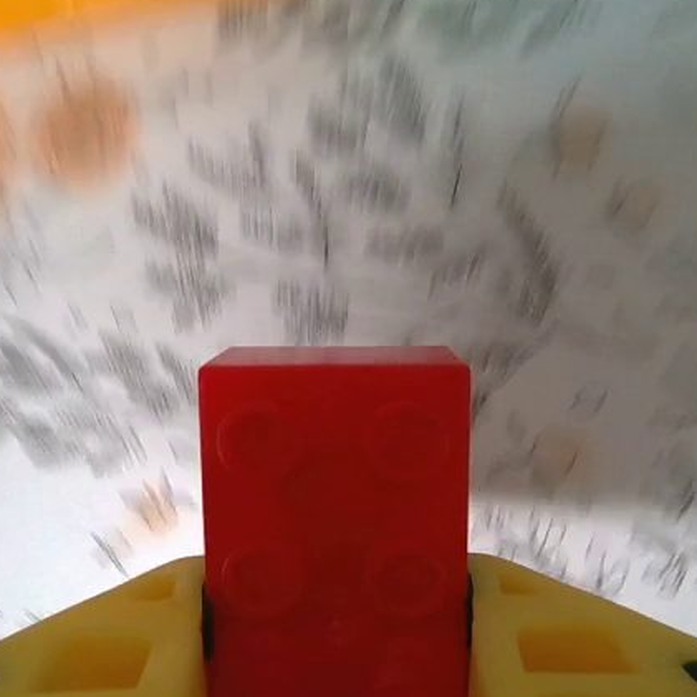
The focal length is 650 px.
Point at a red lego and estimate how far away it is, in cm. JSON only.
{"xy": [338, 446], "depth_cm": 7.7}
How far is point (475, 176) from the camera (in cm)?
14.2
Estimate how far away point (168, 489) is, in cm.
16.1
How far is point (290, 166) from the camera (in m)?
0.152
